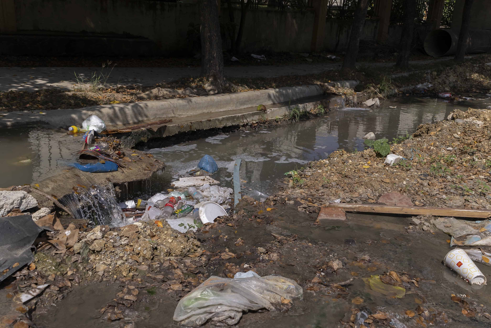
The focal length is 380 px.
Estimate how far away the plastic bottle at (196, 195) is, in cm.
487.5
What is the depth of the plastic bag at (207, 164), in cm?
575.8
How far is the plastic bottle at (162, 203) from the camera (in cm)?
453.1
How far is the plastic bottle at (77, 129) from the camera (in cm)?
561.7
